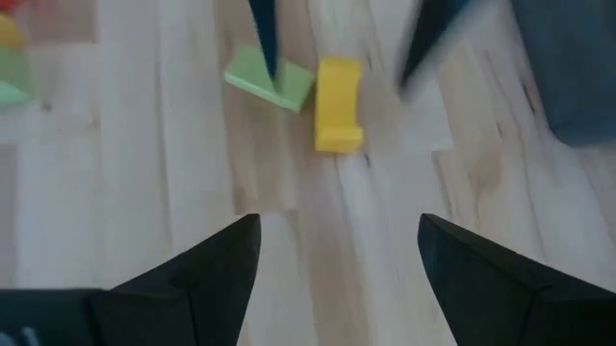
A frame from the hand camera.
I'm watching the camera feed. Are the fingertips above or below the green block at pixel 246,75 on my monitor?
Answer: below
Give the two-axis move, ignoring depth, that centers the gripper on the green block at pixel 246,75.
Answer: left: 5.9 cm and up: 4.4 cm
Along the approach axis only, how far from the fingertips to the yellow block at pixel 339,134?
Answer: 10.8 cm
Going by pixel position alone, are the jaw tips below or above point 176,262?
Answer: above
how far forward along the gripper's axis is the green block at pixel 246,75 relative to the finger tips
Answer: 14.1 cm
